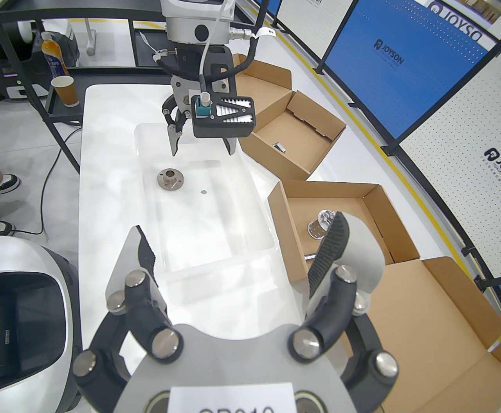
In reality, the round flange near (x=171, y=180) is 5.3 cm wide.
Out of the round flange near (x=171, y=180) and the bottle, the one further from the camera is the bottle.
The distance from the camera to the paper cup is 64.5 cm.
